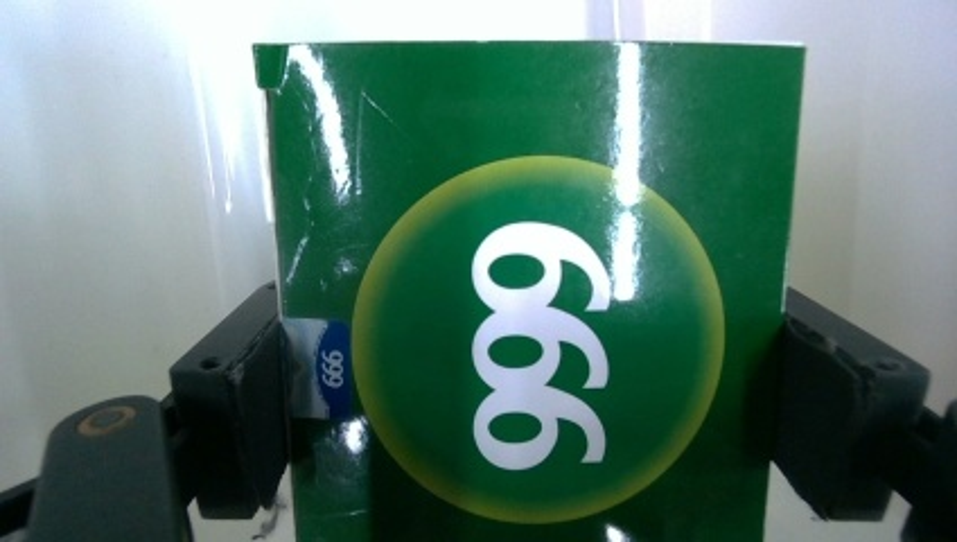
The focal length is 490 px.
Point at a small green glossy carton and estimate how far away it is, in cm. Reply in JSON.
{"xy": [533, 188], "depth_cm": 7.3}
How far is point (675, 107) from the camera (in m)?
0.071
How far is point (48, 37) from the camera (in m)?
0.155
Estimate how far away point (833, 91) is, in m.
0.209
